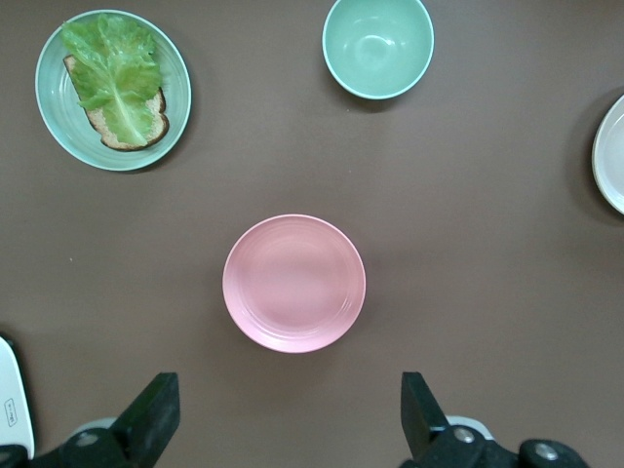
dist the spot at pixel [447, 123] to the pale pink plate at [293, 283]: 307 millimeters
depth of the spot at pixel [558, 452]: 93 millimeters
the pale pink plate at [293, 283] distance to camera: 544 millimeters
